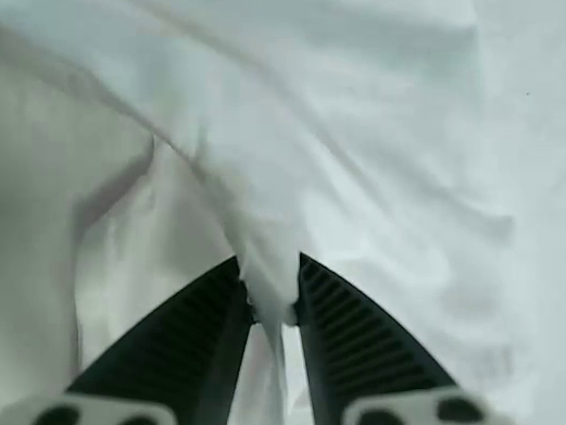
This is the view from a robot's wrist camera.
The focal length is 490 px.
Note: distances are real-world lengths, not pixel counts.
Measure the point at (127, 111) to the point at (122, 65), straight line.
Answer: 0.6 inches
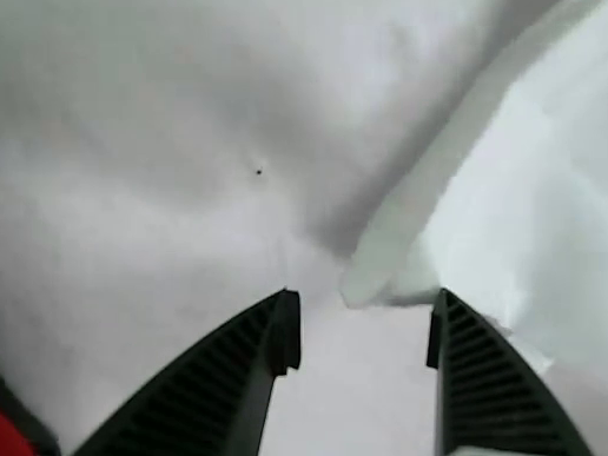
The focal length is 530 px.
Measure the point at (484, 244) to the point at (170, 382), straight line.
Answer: 3.5 inches
